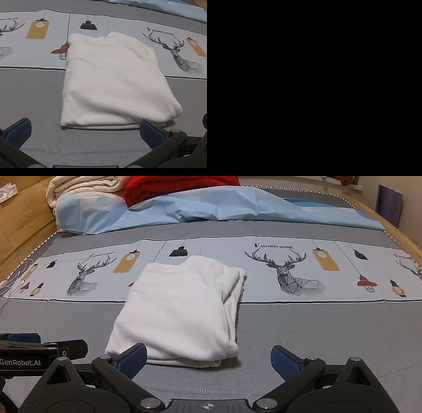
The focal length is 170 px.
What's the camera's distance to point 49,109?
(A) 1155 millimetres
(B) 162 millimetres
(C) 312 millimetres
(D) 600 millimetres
(C) 312 millimetres
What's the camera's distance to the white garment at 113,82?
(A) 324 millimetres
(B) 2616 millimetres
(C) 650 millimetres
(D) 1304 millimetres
(A) 324 millimetres
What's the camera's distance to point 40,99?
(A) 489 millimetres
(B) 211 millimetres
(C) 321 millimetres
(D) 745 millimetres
(C) 321 millimetres
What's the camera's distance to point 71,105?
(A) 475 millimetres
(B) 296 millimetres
(B) 296 millimetres
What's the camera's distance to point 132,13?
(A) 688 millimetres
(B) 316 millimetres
(A) 688 millimetres
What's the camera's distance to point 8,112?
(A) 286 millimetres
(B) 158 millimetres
(A) 286 millimetres
